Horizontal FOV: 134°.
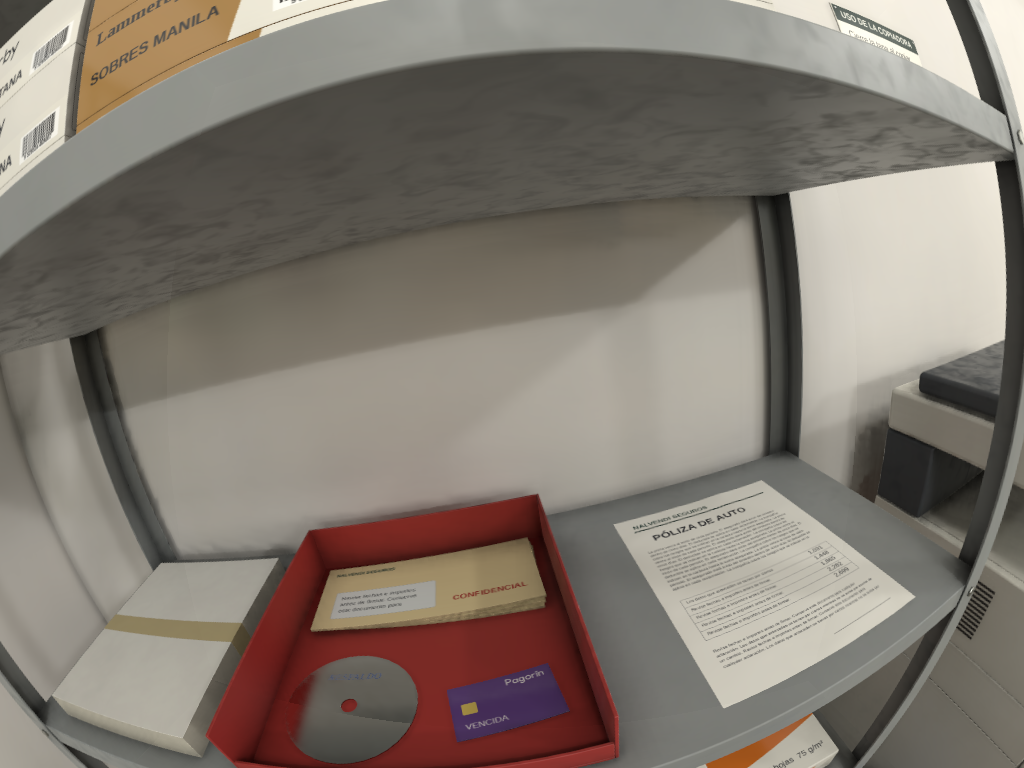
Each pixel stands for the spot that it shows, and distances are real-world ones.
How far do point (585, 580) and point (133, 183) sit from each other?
0.461m

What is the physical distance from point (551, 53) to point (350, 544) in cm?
51.3

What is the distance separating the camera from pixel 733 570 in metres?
0.369

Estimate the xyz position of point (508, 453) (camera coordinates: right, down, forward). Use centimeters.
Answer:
(-0.4, 8.6, 53.7)

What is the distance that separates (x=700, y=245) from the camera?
503 millimetres

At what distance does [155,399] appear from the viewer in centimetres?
46.8

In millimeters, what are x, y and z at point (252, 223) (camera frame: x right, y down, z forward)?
(-166, -102, 234)

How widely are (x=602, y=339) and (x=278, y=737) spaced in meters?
0.530

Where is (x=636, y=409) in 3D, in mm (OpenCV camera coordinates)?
(158, 32, 543)

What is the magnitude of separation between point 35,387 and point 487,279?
798mm

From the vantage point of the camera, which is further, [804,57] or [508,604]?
[508,604]

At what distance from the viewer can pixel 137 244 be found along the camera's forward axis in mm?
178

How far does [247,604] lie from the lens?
1.224 ft

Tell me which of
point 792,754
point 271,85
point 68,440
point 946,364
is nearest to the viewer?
point 271,85

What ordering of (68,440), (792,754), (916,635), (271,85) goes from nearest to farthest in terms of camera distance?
(271,85), (916,635), (792,754), (68,440)

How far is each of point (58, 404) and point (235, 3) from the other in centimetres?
69.2

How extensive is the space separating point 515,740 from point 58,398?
80.3cm

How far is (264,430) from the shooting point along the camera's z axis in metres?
0.497

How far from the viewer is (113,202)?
114 millimetres

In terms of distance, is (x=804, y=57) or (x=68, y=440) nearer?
(x=804, y=57)

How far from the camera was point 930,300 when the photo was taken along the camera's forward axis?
56.9cm

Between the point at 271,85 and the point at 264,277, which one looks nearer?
the point at 271,85

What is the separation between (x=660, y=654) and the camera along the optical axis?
29.6 cm
